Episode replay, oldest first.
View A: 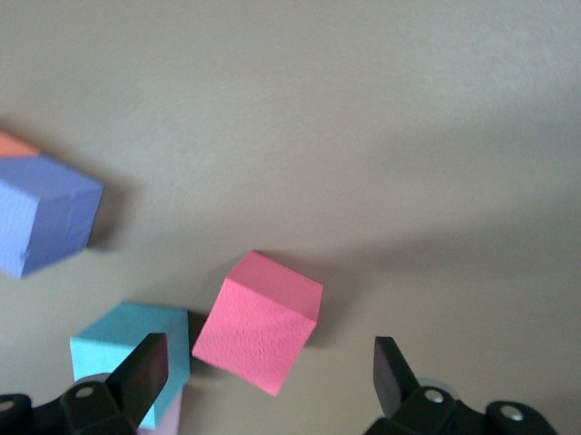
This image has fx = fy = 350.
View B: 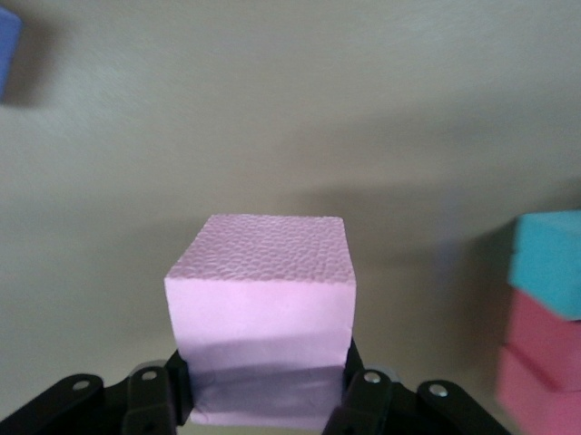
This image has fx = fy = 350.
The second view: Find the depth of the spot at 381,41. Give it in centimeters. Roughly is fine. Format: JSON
{"answer_cm": 23}
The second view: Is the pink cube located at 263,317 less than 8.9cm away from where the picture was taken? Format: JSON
{"answer": false}
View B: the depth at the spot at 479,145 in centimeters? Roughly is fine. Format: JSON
{"answer_cm": 26}
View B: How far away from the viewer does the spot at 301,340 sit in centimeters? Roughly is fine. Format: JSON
{"answer_cm": 12}
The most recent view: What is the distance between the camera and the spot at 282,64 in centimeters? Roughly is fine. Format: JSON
{"answer_cm": 24}
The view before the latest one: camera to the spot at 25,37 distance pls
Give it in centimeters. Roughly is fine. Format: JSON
{"answer_cm": 25}
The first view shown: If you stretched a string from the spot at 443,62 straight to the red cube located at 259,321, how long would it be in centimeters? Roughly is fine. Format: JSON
{"answer_cm": 20}
